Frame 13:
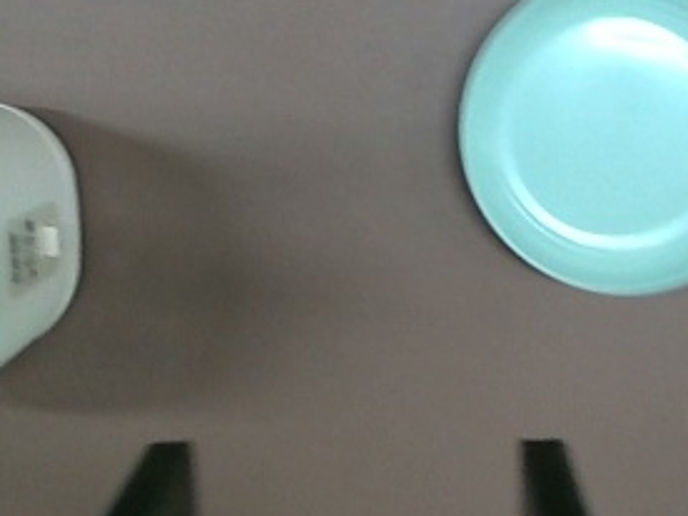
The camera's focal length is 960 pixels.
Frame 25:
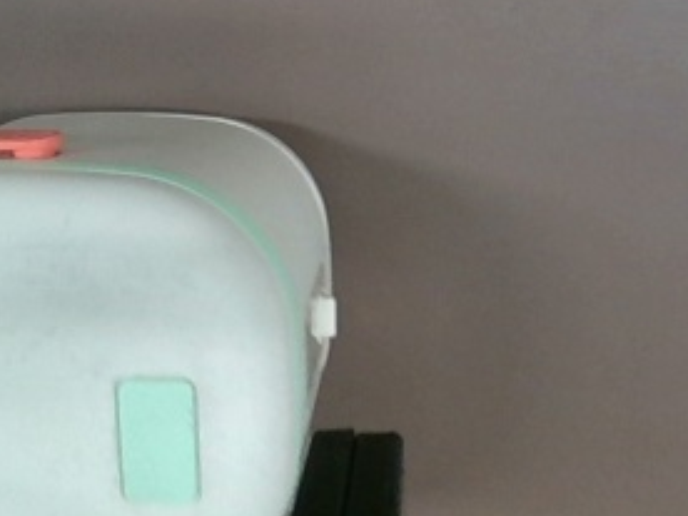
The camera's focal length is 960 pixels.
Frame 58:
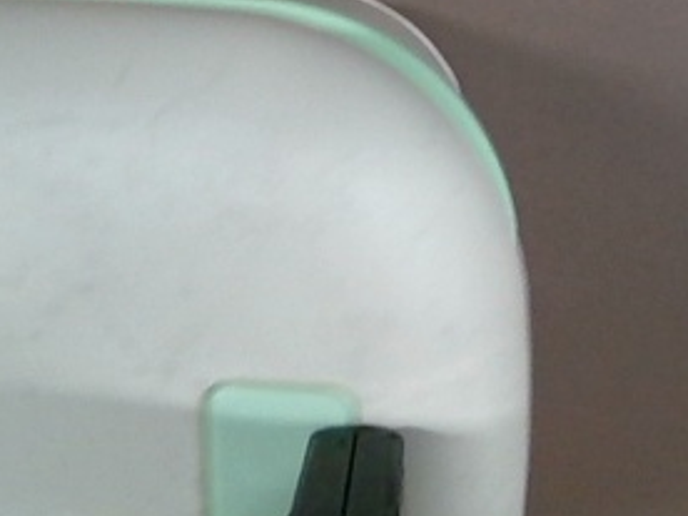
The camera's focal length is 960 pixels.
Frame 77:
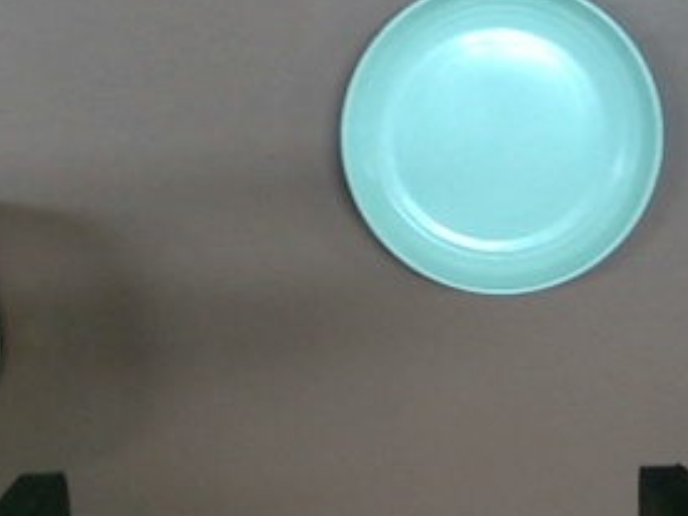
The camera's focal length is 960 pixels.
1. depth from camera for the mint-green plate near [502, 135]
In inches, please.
23.6
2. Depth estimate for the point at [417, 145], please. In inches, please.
23.9
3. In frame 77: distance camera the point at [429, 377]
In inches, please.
25.5
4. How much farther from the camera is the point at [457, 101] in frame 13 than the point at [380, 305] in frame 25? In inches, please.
4.0
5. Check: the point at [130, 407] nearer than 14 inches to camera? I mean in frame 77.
no
